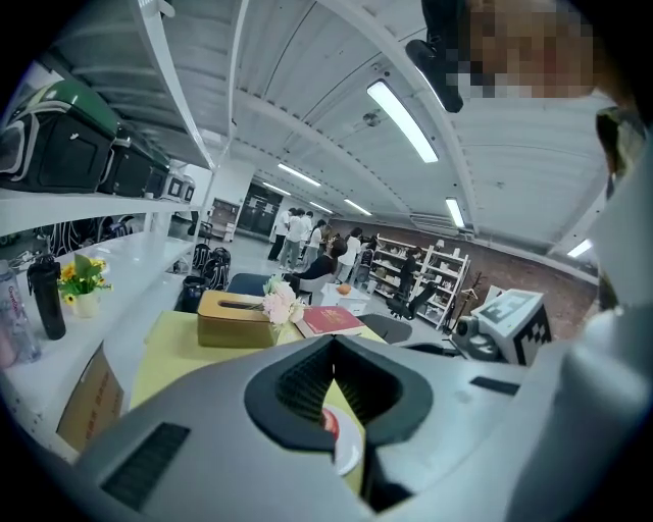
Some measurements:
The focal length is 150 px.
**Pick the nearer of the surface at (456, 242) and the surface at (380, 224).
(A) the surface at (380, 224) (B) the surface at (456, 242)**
B

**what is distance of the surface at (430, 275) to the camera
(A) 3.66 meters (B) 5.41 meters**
A

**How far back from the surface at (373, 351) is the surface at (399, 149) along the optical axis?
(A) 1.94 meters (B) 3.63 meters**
A

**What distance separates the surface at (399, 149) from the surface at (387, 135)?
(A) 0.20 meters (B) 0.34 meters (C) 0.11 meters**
B

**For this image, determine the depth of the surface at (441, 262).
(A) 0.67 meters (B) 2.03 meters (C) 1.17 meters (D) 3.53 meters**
D

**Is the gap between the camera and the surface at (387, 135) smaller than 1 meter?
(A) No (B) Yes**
A

